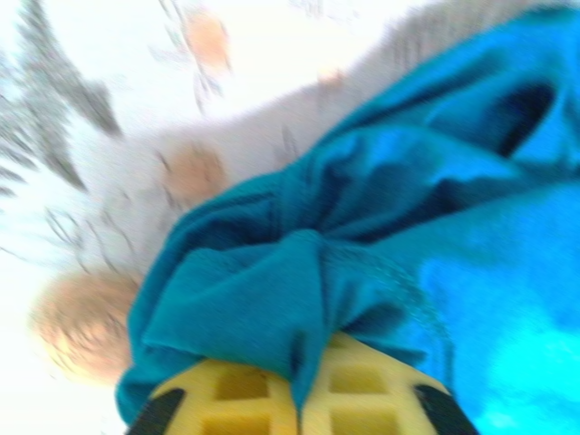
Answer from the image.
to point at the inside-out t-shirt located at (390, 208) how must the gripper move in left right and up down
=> Right by 0.030 metres, up by 0.024 metres.
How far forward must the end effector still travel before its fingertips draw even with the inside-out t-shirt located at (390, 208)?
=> Around 0.036 metres.
